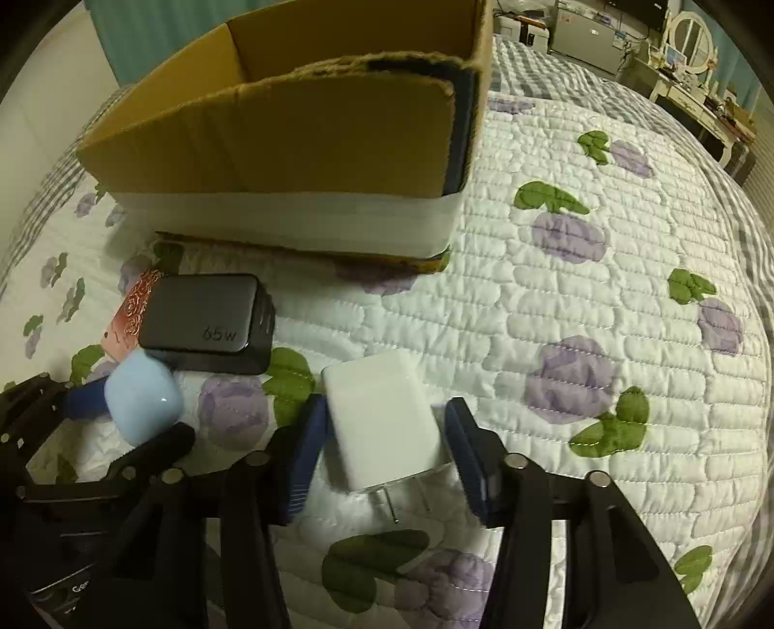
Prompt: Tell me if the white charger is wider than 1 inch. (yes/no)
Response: yes

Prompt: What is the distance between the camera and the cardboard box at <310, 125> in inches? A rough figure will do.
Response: around 3 inches

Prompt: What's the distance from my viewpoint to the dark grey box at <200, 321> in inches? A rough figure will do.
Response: around 5 inches

